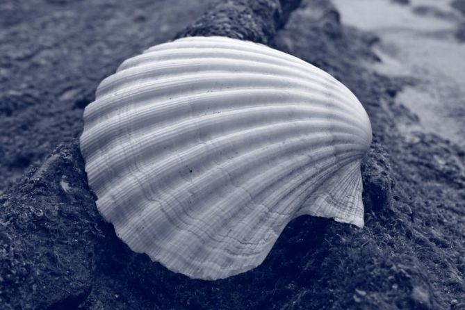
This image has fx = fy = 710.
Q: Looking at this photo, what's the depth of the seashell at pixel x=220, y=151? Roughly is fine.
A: 10 inches
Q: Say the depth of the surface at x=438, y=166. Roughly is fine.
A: 13 inches
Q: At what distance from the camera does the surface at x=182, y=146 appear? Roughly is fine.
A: 10 inches
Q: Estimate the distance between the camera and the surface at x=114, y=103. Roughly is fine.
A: 11 inches
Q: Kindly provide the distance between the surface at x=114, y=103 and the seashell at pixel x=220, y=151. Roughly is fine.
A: 2 inches
